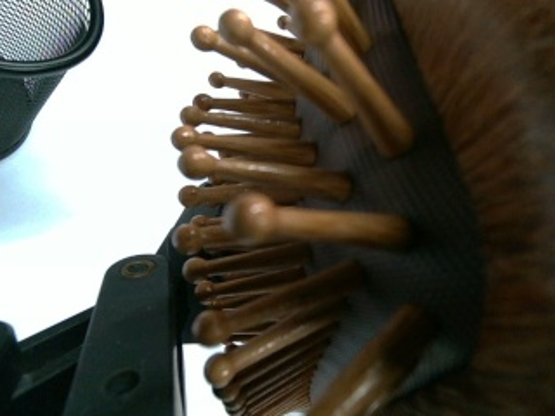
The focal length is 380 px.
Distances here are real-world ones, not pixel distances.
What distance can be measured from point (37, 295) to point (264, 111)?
17.5 centimetres

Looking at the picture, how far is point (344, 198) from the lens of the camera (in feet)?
0.223

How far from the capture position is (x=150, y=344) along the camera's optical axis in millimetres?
66

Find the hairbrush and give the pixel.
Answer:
(377, 215)

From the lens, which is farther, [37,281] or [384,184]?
[37,281]

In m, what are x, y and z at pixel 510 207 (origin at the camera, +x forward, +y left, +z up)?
(0.042, -0.027, 0.000)

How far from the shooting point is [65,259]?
0.215 metres

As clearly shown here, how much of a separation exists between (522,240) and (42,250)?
0.229 meters

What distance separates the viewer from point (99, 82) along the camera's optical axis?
10.51 inches

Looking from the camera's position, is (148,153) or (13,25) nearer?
(13,25)

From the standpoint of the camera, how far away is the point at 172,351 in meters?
0.065

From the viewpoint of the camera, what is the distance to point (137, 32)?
0.306 m

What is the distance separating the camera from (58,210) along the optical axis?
22.1cm

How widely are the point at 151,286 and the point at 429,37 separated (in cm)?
7.1

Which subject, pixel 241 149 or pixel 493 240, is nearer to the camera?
pixel 493 240

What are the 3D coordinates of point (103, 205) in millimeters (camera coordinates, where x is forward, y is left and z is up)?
(241, 109, 2)

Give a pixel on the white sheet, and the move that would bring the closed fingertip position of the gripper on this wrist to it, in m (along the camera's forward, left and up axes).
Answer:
(99,226), offset (0.124, 0.123, -0.009)

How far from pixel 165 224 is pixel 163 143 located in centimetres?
6.5

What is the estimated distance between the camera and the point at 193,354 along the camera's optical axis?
0.250m
